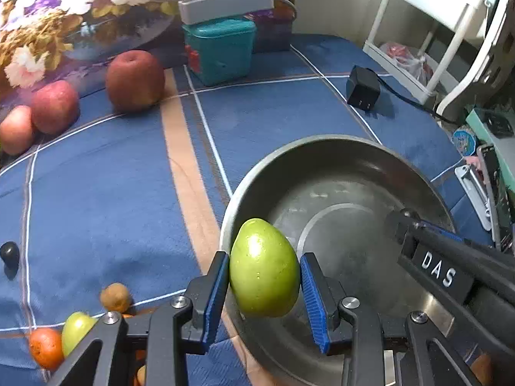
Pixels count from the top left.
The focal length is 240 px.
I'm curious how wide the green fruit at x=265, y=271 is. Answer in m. roughly 0.033m
